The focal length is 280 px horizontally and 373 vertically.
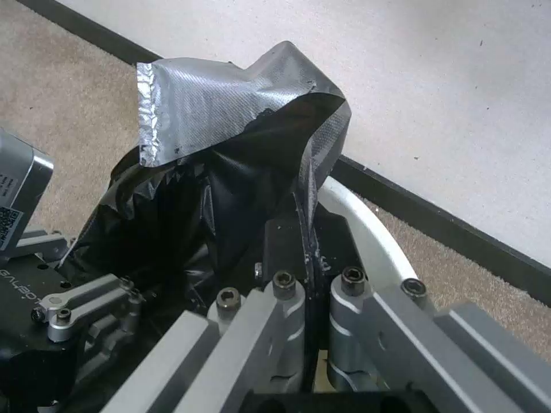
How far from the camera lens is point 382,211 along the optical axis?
531mm

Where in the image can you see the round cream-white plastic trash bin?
(368, 230)

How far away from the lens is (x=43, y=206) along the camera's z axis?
0.509m

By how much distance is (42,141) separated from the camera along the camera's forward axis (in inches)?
22.37

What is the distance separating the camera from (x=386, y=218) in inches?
20.59

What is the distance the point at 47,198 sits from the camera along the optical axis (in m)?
0.515
